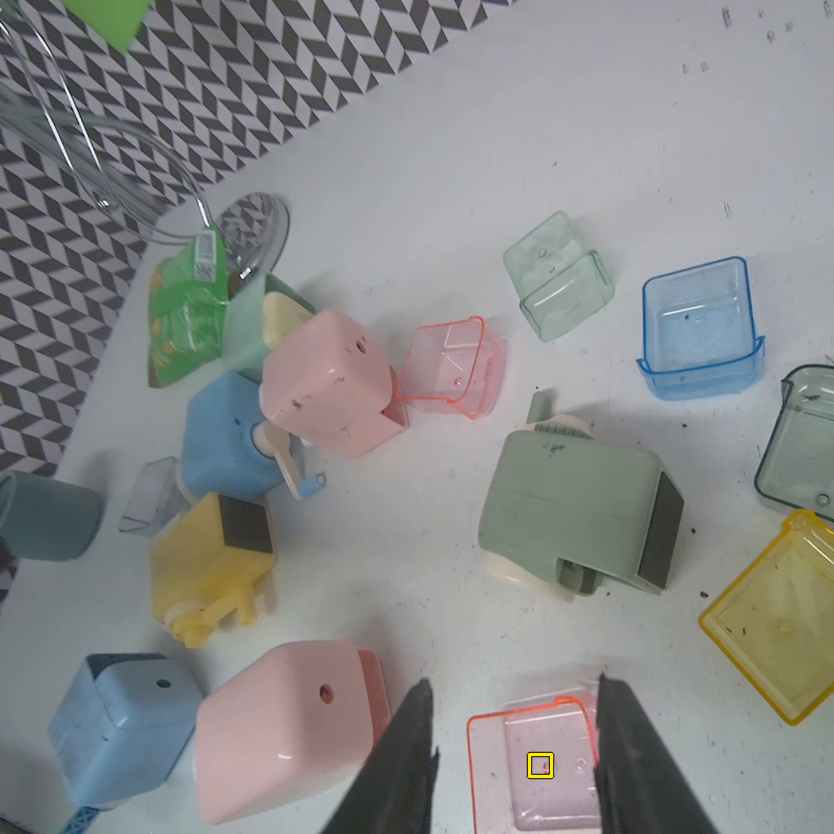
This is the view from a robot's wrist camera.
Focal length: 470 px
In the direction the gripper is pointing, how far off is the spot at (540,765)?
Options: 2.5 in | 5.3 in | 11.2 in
2.5 in
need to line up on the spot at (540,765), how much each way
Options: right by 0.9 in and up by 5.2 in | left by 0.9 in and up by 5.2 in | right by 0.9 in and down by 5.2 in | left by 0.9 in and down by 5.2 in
right by 0.9 in and down by 5.2 in
